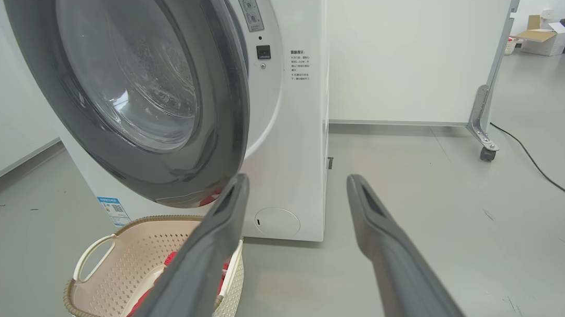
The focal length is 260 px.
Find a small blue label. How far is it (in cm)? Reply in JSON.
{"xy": [111, 203], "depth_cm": 61.5}
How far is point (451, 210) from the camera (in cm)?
68.1
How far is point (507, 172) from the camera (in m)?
0.80
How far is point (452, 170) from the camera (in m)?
0.83
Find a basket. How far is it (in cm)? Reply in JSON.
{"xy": [102, 297], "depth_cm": 44.7}
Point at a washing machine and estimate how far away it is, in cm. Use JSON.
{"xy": [161, 111], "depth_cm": 48.5}
